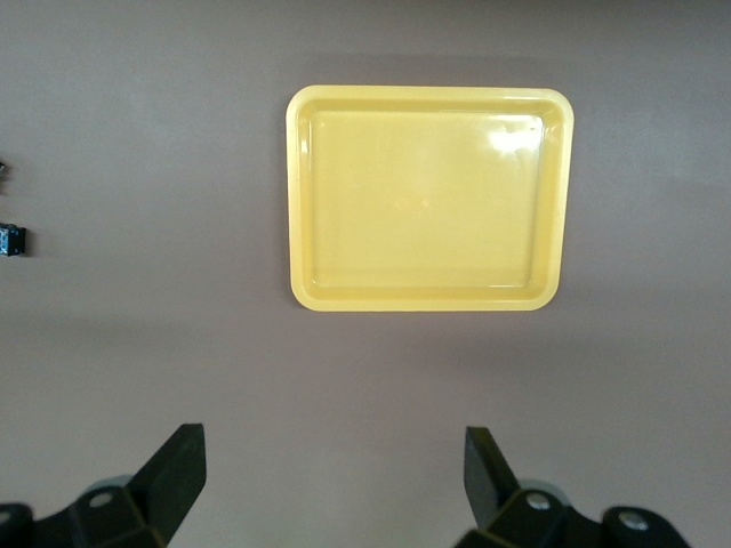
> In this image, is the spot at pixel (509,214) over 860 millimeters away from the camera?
no
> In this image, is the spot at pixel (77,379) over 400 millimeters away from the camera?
yes
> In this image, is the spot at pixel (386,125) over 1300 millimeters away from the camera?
no
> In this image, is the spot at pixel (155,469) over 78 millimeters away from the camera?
yes
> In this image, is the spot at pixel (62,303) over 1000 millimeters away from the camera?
no
